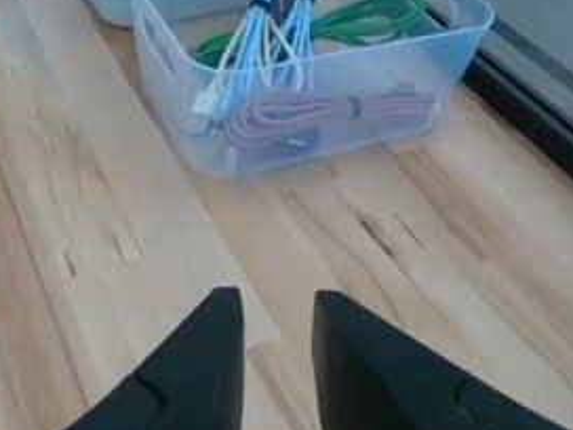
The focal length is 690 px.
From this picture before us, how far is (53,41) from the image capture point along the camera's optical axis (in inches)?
18.64

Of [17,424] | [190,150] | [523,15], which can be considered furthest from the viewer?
[523,15]

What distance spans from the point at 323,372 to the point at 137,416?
1.56 inches

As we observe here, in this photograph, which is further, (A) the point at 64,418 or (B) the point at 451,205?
(B) the point at 451,205

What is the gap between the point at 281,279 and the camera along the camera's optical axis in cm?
35.6

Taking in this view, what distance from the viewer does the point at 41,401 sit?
0.289 m

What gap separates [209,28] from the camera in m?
0.478

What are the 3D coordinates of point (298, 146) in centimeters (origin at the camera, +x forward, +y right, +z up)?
(40.7, 0.6, 4.1)

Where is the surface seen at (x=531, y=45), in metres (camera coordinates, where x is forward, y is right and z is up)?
(2.344, 0.806, 0.564)

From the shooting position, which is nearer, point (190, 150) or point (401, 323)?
point (401, 323)

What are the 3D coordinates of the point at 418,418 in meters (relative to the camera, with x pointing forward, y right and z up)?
(0.068, 0.012, -0.019)

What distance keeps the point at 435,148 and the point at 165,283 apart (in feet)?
0.665

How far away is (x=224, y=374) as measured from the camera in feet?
0.250

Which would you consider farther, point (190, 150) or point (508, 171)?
point (508, 171)

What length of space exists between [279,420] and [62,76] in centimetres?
27.6

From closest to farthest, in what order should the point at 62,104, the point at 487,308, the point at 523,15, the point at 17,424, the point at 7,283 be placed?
1. the point at 17,424
2. the point at 7,283
3. the point at 487,308
4. the point at 62,104
5. the point at 523,15

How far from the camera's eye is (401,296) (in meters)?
0.361

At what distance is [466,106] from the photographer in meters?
0.483

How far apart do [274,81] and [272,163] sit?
0.209 ft

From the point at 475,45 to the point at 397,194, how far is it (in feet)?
0.321

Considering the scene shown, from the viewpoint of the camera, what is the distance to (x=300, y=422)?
30.3 cm

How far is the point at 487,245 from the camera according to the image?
0.395 meters
